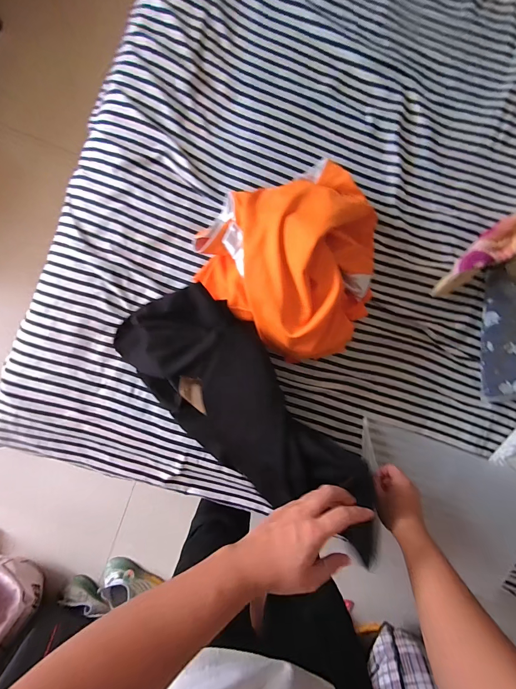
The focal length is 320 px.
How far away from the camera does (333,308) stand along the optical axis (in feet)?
1.728

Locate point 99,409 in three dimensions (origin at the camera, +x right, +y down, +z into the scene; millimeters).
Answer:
(-297, 122, 602)

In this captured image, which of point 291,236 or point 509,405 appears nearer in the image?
point 291,236

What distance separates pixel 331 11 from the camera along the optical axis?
0.619m

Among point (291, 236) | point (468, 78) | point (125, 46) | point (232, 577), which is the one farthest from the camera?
point (468, 78)

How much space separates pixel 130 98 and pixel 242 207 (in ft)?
0.979

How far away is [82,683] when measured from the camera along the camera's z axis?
0.250 metres

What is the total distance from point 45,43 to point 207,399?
1.347 m

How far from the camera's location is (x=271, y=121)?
61.9 centimetres

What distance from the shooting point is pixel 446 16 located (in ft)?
2.111

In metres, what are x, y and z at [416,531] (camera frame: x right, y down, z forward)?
(0.232, 0.274, 0.469)

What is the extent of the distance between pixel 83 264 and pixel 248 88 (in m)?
0.454

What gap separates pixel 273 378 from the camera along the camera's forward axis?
1.653ft

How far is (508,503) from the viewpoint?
637 mm

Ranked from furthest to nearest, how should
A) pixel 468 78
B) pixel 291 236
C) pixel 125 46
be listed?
pixel 468 78, pixel 125 46, pixel 291 236

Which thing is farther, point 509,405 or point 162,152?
point 509,405

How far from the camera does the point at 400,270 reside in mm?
651

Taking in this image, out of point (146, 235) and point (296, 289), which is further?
point (146, 235)

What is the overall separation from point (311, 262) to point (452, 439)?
18.73 inches

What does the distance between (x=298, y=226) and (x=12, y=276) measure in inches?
44.34

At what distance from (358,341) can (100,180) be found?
576 millimetres

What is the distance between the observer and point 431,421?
2.181 ft

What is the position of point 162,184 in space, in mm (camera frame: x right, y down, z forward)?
(-179, -299, 600)
